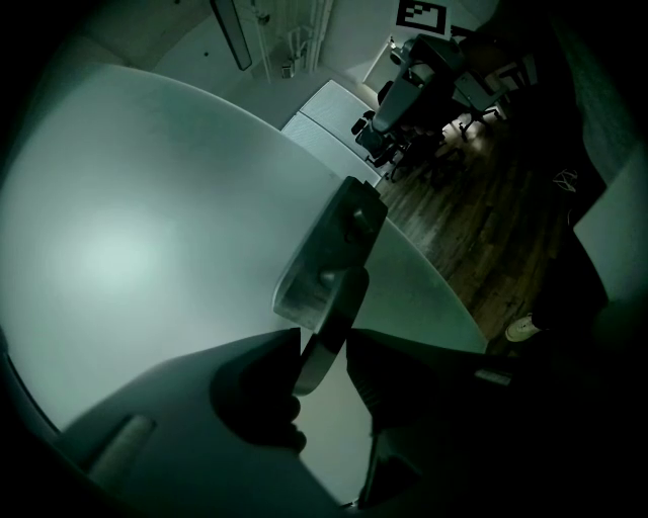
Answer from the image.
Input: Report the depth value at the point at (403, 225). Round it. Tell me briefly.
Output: Estimated at 1.6 metres.
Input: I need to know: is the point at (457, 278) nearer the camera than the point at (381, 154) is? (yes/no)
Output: Yes
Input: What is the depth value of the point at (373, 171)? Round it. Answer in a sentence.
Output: The point at (373, 171) sits about 2.7 metres away.
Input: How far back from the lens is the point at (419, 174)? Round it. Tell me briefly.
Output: About 1.7 metres.
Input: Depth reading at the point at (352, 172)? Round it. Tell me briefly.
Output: 2.7 metres from the camera.
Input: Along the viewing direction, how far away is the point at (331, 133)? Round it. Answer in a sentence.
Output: The depth is 2.4 metres.
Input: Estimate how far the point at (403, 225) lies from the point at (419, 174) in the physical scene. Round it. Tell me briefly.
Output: Close to 0.9 metres.
